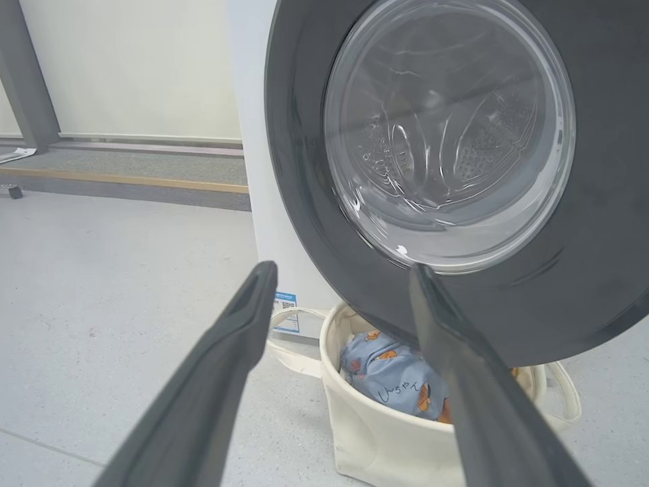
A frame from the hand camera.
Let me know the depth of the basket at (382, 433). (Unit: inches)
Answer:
Roughly 16.7 inches.
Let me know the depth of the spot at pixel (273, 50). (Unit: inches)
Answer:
Roughly 16.6 inches.
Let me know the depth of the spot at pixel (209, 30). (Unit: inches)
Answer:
Roughly 54.3 inches.
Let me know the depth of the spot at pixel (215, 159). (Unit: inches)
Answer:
Roughly 62.9 inches.
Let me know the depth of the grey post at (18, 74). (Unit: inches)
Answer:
Roughly 64.2 inches.
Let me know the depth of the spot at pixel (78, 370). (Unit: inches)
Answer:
Roughly 30.0 inches.
